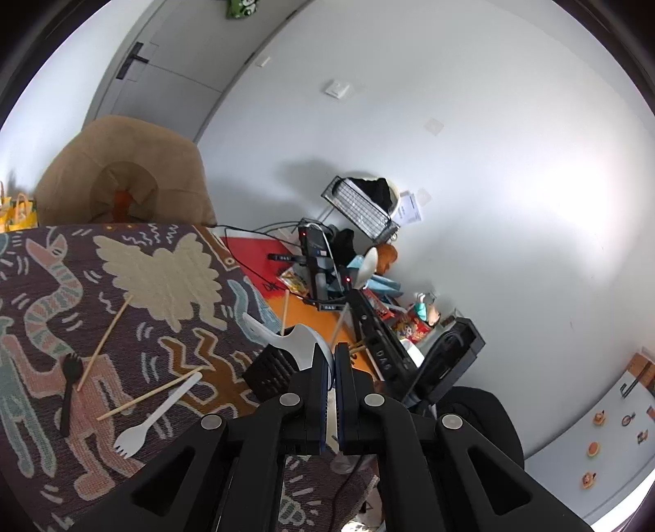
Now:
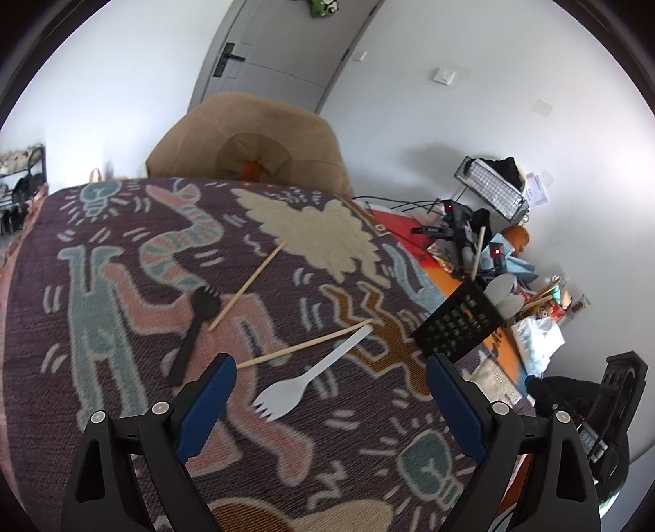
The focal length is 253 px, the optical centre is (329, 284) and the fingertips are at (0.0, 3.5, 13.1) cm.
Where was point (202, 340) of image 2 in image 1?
[75, 399]
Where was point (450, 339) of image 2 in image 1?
[281, 377]
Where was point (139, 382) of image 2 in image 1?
[44, 436]
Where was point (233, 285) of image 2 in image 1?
[91, 346]
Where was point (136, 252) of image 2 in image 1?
[22, 321]
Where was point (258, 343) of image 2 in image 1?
[111, 397]
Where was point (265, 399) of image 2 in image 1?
[120, 442]
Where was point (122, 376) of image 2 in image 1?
[34, 432]
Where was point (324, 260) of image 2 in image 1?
[164, 310]
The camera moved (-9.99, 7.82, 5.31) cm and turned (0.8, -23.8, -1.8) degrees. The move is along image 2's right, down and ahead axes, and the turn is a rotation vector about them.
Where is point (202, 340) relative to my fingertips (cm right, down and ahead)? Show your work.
Same point in image 1: (75, 399)
Lens distortion: too large to triangulate
Depth by eye: about 20.4 cm
Right of the camera: about -11.5 cm
Down from the camera: about 5.1 cm
From the fingertips = (right, down, depth) - fingertips = (-11.5, 5.1, 20.4) - (0.0, 3.5, 13.1) = (-11.5, 1.6, 7.3) cm
Between the fingers? no
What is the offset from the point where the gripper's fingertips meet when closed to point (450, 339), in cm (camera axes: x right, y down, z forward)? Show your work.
Same point in image 1: (281, 377)
Lens distortion: too large to triangulate
Depth by eye: about 29.1 cm
Right of the camera: about 15.5 cm
Down from the camera: about 7.0 cm
From the fingertips = (right, down, depth) - fingertips = (15.5, 7.0, 29.1) - (0.0, 3.5, 13.1) = (15.5, 3.5, 16.0) cm
Between the fingers? no
